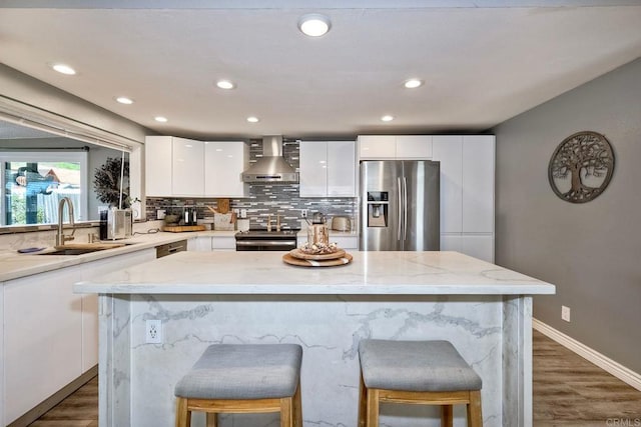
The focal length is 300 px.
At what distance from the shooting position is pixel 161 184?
370cm

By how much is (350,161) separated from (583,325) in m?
2.79

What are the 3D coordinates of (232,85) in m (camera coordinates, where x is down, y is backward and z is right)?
(-1.02, -2.38, -0.70)

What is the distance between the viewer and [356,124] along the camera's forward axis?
3.49 metres

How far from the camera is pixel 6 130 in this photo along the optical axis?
2.20m

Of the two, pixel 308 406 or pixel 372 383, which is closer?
pixel 372 383

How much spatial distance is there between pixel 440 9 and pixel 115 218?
125 inches

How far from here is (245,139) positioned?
4.27 metres

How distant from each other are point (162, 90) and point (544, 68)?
9.60 feet

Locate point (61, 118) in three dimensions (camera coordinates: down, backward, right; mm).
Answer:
(-794, -2498, -2159)

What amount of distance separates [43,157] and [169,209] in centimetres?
173

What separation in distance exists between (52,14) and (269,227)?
2.92m

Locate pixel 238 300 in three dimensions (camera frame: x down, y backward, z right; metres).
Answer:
(0.43, -1.46, -0.40)

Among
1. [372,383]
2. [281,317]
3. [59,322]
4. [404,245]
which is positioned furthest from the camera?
[404,245]

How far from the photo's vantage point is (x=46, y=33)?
1661mm

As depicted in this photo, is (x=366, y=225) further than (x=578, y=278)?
Yes

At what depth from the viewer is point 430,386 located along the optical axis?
1.03m

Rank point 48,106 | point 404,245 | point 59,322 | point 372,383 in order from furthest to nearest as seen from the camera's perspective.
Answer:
point 404,245
point 48,106
point 59,322
point 372,383

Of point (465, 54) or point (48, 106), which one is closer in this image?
point (465, 54)

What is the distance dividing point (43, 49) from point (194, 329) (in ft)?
6.35

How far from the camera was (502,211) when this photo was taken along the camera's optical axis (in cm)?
351

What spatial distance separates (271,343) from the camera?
147cm

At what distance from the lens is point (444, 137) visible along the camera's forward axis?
11.8 feet
